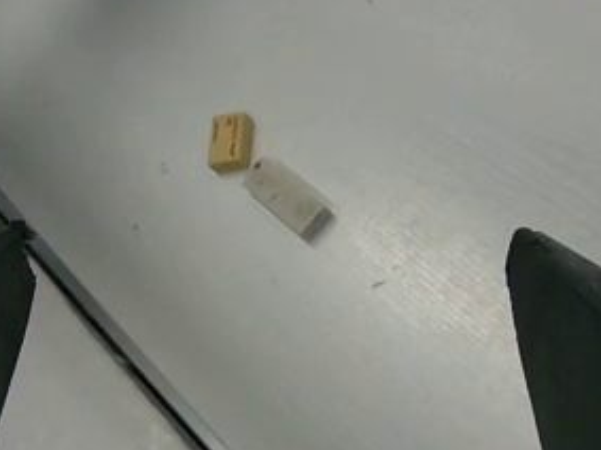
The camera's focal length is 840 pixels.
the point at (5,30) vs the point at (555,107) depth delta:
22.5 cm
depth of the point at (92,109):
55.7 cm
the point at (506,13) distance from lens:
44.4 cm
